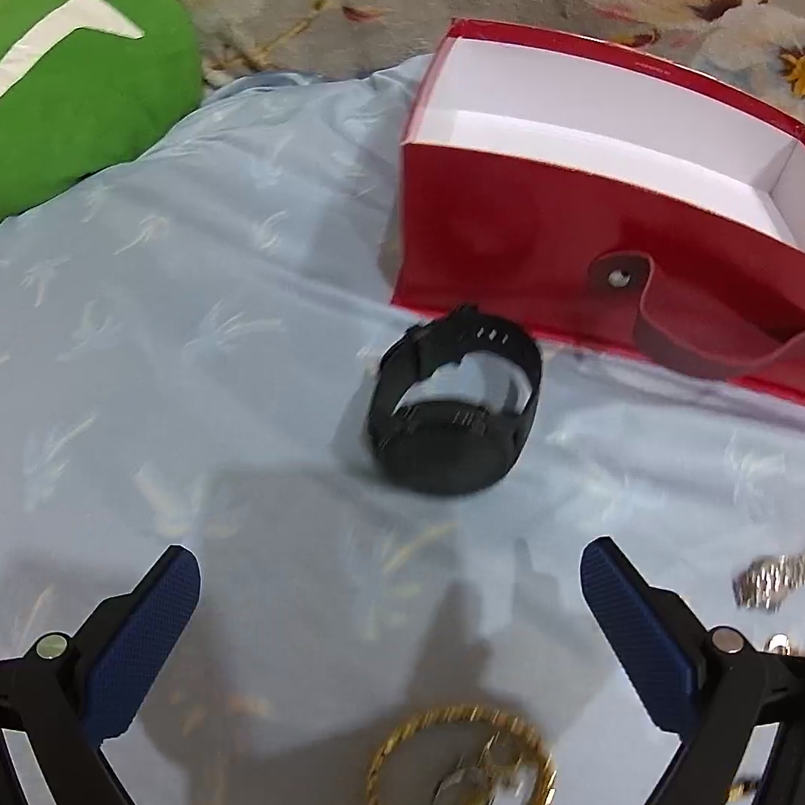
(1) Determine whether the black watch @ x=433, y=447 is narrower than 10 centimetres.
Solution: Yes
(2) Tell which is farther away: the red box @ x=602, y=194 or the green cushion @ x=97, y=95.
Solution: The green cushion sits farther back.
